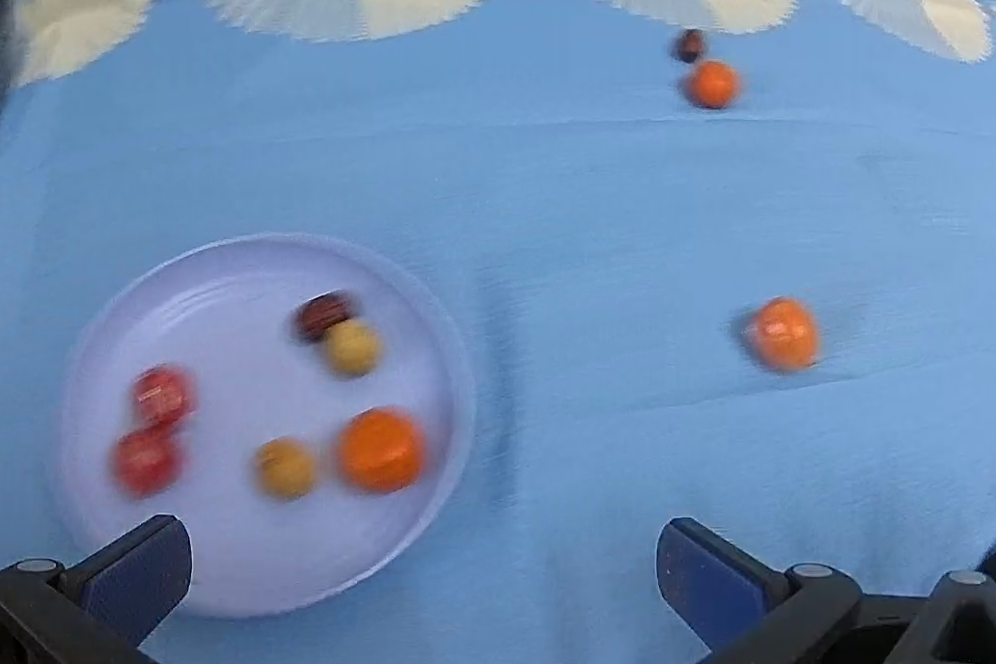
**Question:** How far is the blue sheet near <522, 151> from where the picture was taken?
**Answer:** Approximately 44.2 centimeters.

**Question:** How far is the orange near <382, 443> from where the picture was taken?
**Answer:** Approximately 30.6 centimeters.

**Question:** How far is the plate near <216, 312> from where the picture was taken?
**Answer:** Approximately 36.4 centimeters.

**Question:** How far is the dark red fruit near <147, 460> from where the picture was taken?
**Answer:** Approximately 30.2 centimeters.

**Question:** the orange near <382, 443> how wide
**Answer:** Approximately 3.6 centimeters.

